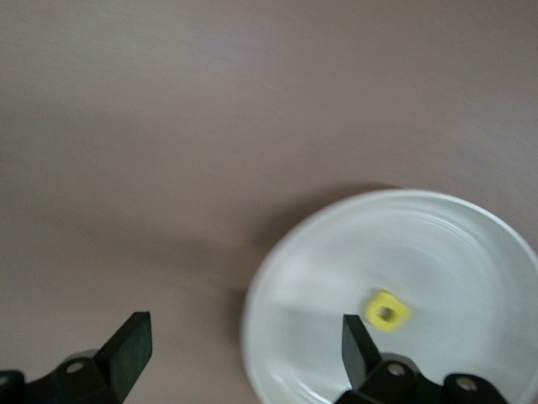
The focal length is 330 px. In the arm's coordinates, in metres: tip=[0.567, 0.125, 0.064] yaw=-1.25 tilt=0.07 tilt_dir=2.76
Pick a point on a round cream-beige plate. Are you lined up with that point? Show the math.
Round cream-beige plate: pixel (471, 252)
Going straight down, the gripper lands at: (256, 284)
Offset right in the picture ≈ 0.142 m
Offset up in the picture ≈ 0.015 m
Picture right, in the arm's axes = (cos(yaw), sin(yaw)) = (cos(-1.25), sin(-1.25)) = (0.315, -0.949)
Picture up, in the arm's axes = (-sin(yaw), cos(yaw)) = (0.949, 0.315)
Move = offset right · picture right + offset up · picture up = 0.142 · (0.315, -0.949) + 0.015 · (0.949, 0.315) = (0.059, -0.130) m
New position = tip + move = (0.567, 0.125) + (0.059, -0.130) = (0.626, -0.005) m
Length of the move = √(0.059² + (-0.130)²) = 0.143 m
Lined up (within 0.02 m)? 0.143 ≥ 0.02, so no
